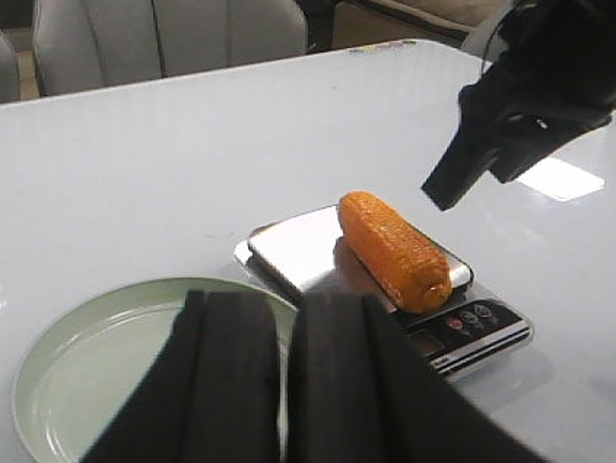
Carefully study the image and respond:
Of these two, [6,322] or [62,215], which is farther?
[62,215]

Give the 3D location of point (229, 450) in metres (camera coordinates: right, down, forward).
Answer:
(-0.009, 0.024, 0.081)

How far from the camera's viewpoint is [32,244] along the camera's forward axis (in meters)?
0.620

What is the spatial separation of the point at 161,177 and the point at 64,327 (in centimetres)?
27.6

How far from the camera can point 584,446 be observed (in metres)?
0.468

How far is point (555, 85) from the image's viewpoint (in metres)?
0.378

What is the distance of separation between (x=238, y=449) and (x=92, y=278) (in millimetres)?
527

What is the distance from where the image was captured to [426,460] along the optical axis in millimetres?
76

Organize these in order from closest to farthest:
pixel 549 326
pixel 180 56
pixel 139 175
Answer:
pixel 549 326 < pixel 139 175 < pixel 180 56

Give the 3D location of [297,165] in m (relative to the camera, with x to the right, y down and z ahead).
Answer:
(-0.012, -0.072, 0.777)

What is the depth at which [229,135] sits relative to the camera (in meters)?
0.838

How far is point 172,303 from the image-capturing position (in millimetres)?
537

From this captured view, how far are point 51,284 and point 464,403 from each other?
1.754 ft

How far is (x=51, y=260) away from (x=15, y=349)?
0.368 feet

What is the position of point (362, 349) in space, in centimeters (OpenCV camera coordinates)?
(0.8, 1.7, 10.3)

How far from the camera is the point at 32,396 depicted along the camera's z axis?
1.446 feet

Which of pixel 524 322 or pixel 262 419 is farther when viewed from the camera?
pixel 524 322

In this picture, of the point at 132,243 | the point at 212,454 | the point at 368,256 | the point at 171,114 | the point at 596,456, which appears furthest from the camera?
the point at 171,114

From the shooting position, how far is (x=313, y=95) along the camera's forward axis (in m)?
0.957

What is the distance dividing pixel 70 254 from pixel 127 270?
56mm

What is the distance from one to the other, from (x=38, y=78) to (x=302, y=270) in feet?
2.420

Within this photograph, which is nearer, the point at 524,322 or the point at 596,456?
the point at 596,456

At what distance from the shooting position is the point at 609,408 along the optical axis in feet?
1.635
